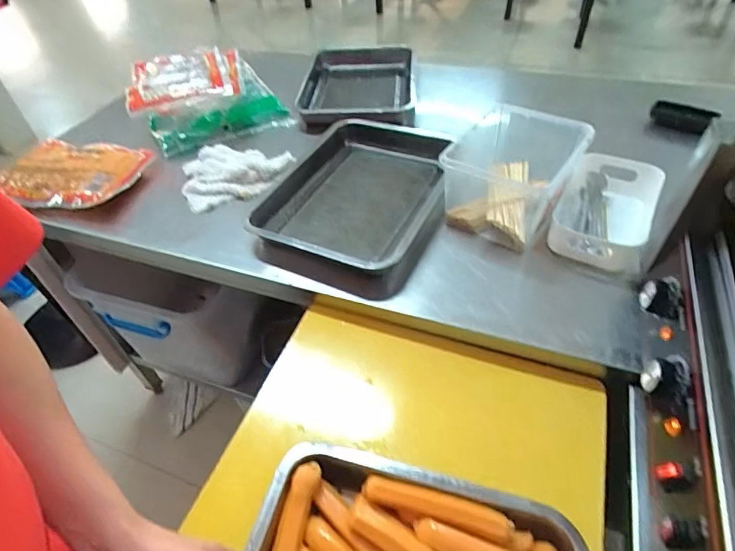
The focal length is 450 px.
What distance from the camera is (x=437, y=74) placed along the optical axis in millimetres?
1167

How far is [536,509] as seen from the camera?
0.44 m

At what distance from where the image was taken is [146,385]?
1.44m

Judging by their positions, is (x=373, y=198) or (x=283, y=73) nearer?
(x=373, y=198)

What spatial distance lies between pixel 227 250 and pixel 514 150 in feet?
1.81

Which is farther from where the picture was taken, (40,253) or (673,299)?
(40,253)

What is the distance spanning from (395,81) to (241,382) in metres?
0.90

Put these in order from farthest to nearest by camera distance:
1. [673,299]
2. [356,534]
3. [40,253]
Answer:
[40,253]
[673,299]
[356,534]

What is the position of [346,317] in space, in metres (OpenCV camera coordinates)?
(-0.032, 0.062, 0.671)

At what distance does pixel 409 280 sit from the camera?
2.163 ft

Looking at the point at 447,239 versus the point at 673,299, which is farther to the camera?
the point at 447,239

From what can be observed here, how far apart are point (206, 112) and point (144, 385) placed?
37.17 inches

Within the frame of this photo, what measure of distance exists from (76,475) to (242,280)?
1.285 feet

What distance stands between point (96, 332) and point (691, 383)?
1299 millimetres

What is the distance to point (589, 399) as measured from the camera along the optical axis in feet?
1.86

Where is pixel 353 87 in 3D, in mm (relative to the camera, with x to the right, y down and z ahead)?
(-39, -532, 1250)

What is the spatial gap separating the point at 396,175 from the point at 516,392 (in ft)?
1.45

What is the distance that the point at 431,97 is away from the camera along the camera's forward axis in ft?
4.10

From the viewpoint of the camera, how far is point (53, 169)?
2.601ft

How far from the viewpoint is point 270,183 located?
0.81 m

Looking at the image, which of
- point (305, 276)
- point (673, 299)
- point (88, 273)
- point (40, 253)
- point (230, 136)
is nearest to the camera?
point (673, 299)

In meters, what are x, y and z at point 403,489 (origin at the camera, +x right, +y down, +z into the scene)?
(0.036, 0.217, 0.461)

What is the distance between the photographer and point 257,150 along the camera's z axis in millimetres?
855
